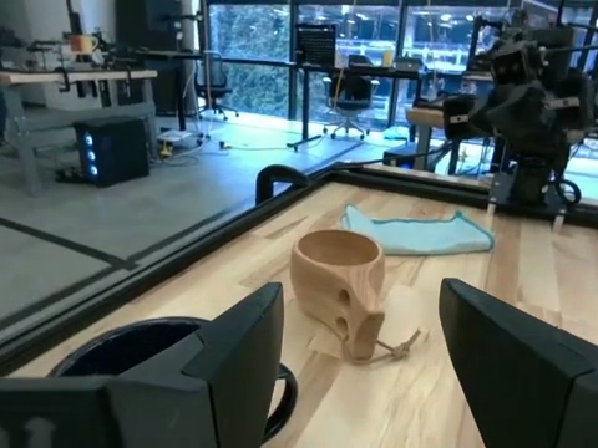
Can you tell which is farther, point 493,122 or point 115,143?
point 115,143

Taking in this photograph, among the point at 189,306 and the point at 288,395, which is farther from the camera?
the point at 189,306

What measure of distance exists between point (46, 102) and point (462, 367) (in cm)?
363.6

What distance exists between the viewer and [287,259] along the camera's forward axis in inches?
20.22

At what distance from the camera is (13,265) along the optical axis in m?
2.028

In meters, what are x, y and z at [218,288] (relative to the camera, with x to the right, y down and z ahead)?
(-0.087, 0.071, 0.448)

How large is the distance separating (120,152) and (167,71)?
124.1 centimetres

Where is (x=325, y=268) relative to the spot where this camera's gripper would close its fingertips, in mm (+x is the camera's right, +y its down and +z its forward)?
(7, 18, 243)

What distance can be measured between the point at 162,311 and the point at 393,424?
242 millimetres

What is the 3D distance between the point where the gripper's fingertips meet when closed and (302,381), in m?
0.239

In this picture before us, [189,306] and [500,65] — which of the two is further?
[500,65]

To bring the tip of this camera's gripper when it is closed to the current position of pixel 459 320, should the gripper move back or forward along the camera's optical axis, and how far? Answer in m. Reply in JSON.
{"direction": "back", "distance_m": 0.018}

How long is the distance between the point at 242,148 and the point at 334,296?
13.064 ft

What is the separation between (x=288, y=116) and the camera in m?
4.712

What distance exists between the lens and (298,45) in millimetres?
3753

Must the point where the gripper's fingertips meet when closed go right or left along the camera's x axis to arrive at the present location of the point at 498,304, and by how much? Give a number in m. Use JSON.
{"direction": "right", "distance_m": 0.027}

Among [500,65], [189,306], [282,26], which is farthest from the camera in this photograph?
[282,26]

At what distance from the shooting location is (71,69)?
288.9 centimetres

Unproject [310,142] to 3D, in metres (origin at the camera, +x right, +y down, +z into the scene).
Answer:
(0.133, -0.869, 4.320)

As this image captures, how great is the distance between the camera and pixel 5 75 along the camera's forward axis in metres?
2.569

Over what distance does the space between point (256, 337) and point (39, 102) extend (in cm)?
359.8

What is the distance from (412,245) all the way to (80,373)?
1.367 ft

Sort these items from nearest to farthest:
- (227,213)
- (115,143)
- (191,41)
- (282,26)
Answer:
(227,213), (115,143), (191,41), (282,26)

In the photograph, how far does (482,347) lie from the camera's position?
3.16 inches

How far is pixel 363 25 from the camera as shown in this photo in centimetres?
385.3

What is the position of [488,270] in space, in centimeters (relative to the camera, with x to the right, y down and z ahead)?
(24.2, 5.9, 49.7)

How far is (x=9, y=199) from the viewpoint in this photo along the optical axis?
2.823m
